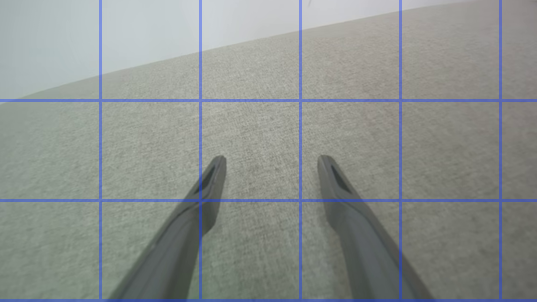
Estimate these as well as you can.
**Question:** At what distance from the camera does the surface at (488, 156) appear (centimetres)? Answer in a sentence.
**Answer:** From where the picture was taken, the surface at (488, 156) is about 10.7 centimetres away.

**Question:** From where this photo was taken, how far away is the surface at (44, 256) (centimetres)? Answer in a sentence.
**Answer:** The surface at (44, 256) lies at roughly 9.7 centimetres from the camera.

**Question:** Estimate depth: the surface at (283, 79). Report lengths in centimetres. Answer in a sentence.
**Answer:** The surface at (283, 79) lies at roughly 18.0 centimetres from the camera.

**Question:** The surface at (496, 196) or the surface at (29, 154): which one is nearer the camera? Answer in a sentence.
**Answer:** Of the two, the surface at (496, 196) and the surface at (29, 154), the one nearest the camera is the surface at (496, 196).

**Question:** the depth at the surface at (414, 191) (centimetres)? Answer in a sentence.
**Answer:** Seen from the camera, the surface at (414, 191) lies at a depth of 9.9 centimetres.

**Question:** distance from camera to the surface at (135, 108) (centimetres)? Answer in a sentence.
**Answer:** Relative to the camera, the surface at (135, 108) sits at a depth of 17.8 centimetres.

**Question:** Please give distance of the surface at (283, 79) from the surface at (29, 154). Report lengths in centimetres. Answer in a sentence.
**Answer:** Between the surface at (283, 79) and the surface at (29, 154), the distance is 19.3 centimetres.

